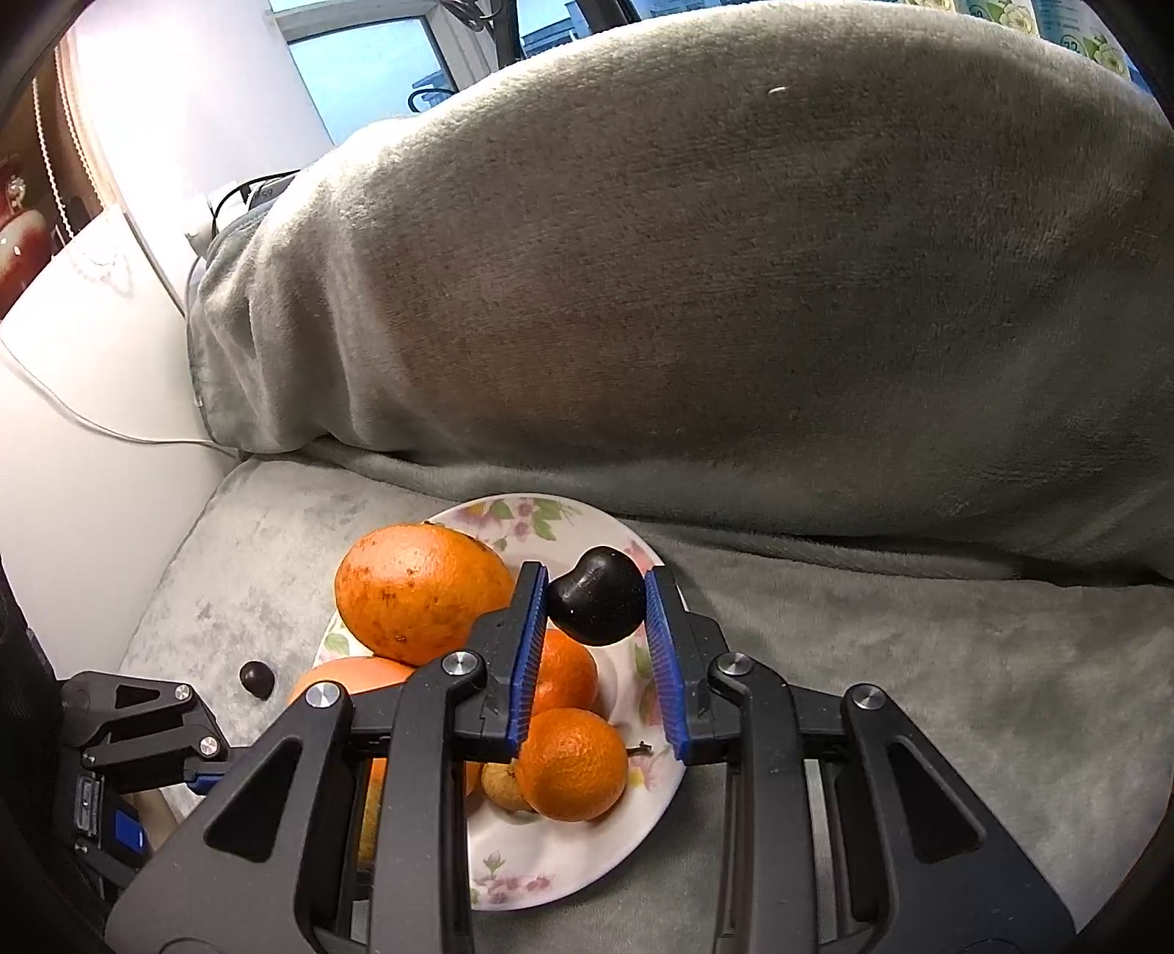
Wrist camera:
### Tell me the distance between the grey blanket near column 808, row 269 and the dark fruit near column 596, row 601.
10.1 centimetres.

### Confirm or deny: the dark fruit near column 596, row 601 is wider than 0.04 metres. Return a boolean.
False

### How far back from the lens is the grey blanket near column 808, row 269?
9.7 centimetres.

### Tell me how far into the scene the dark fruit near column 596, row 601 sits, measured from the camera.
11.3 centimetres.

